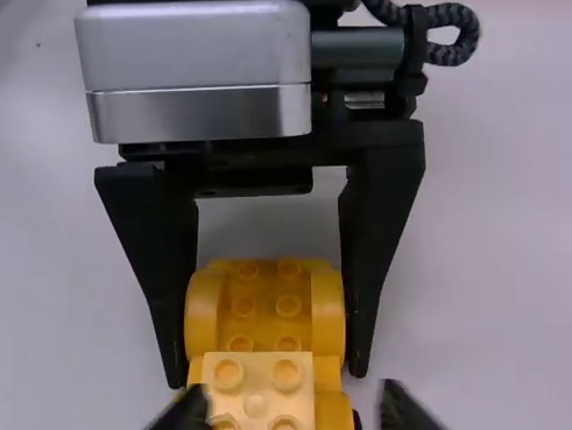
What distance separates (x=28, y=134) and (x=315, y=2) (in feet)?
0.816

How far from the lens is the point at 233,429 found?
12.0cm

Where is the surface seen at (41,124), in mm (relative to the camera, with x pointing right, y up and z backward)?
(-150, 55, -283)

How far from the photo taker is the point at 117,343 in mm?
183

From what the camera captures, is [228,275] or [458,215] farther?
[458,215]

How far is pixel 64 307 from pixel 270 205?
4.12 inches

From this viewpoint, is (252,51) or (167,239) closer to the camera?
(252,51)

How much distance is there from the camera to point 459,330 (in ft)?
0.596

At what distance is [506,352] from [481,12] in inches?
11.68

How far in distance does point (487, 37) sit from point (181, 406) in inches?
13.78

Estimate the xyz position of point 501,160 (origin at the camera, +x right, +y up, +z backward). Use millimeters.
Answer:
(118, 30, -250)

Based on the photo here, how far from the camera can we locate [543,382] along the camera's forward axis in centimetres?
16.6

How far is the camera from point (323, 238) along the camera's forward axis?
217 millimetres

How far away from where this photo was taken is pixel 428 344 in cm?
17.8

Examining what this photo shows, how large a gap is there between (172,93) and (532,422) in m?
0.162

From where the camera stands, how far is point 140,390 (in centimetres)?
16.9

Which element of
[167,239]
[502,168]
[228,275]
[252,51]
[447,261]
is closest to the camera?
[252,51]

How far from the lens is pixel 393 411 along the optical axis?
7.4 cm

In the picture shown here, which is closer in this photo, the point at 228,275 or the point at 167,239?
the point at 167,239

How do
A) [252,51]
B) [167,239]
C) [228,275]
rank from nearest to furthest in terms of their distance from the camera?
[252,51]
[167,239]
[228,275]

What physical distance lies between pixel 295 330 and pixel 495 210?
0.127 metres

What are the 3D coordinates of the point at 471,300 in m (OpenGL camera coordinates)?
(0.079, -0.036, -0.191)

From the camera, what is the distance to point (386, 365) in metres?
0.173
